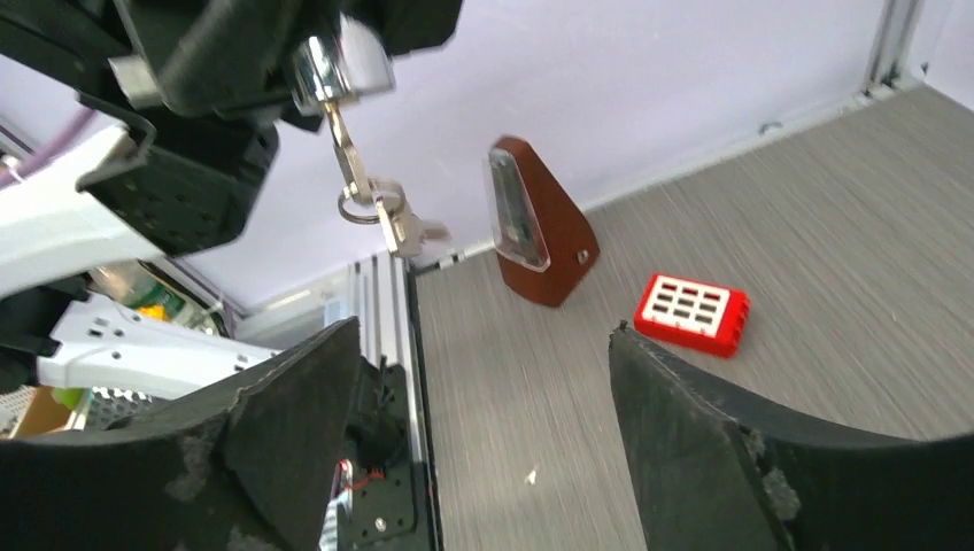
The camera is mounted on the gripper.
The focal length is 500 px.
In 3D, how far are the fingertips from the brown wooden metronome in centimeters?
40.6

